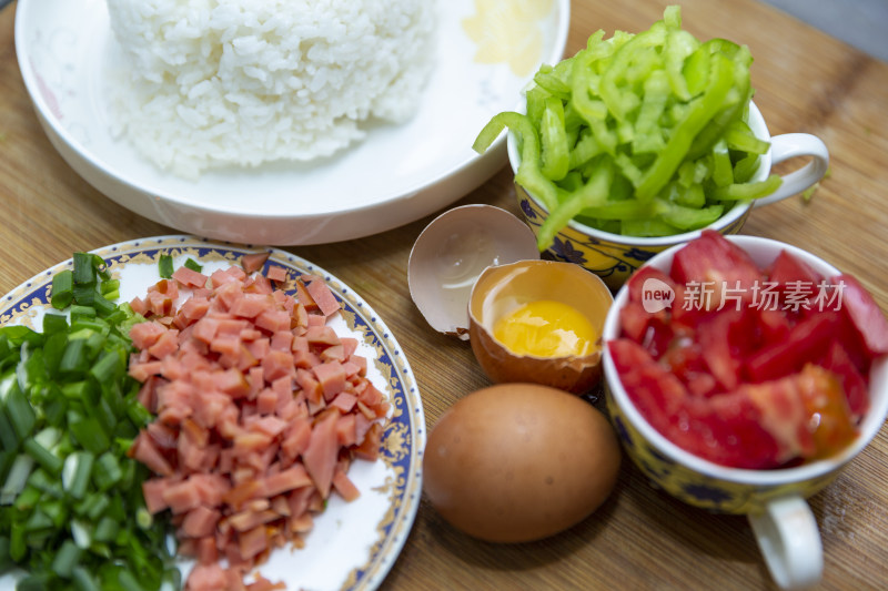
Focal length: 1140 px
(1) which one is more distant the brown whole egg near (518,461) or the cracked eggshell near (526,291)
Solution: the cracked eggshell
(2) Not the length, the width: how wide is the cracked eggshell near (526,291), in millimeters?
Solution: 45 mm
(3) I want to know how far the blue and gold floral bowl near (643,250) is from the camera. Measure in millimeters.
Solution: 364 mm
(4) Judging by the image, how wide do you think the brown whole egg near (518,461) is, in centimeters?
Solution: 4.7 cm
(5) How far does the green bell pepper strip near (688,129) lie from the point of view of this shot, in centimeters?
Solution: 34.7 cm
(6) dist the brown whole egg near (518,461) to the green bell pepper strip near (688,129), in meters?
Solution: 0.113 m
